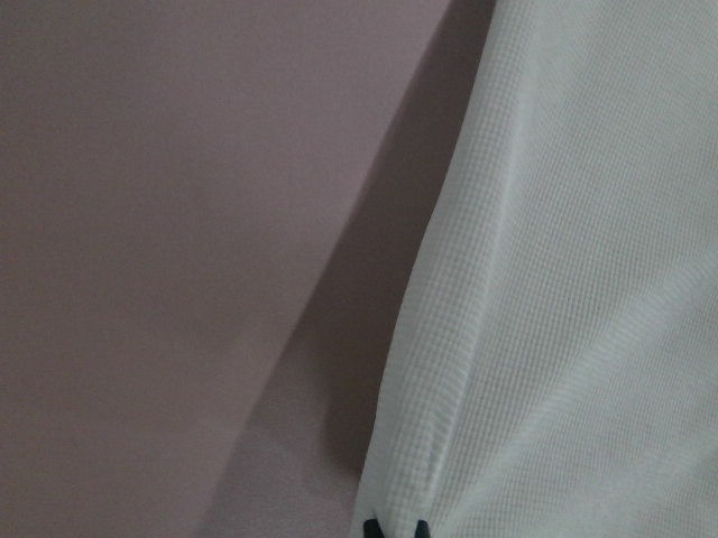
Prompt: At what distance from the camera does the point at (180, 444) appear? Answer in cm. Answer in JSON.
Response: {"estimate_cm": 17.9}

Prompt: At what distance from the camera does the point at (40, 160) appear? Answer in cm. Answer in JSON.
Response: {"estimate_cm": 16.6}

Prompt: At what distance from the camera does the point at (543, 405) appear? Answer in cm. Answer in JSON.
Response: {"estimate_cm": 19.0}

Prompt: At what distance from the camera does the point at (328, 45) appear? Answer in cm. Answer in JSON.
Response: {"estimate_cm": 19.0}

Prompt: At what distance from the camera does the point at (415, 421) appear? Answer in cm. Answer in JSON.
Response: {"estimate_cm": 14.9}

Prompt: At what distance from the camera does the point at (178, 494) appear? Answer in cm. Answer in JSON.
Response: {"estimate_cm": 17.8}

